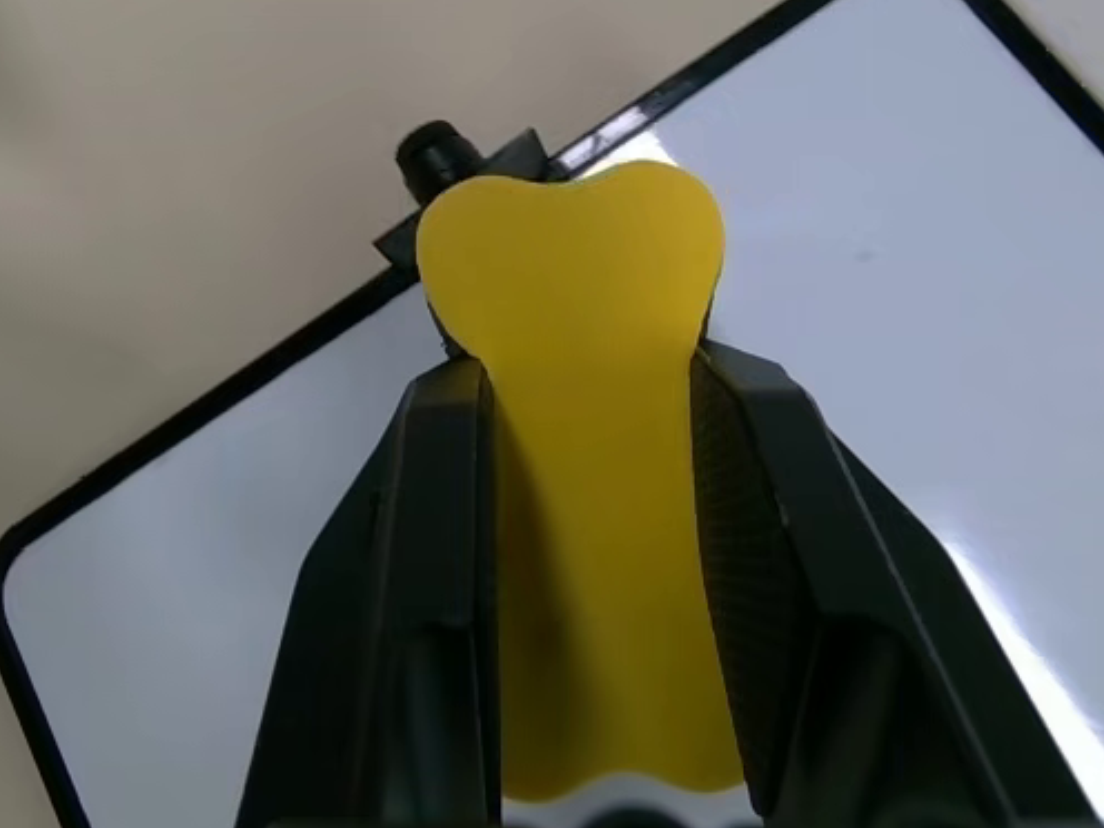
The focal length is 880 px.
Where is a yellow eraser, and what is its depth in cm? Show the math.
Position in the image: (579, 432)
Edges: (567, 183), (606, 776)
Size in the image = √((606 - 567)² + (776 - 183)²) = 594 px
Real size ≈ 6.3 cm
Depth = focal length · real size / size in the image = 880 · 6.3 / 594 = 9.3 cm
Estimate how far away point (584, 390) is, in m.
0.10
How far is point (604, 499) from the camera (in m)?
0.09
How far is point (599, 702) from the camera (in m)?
0.09
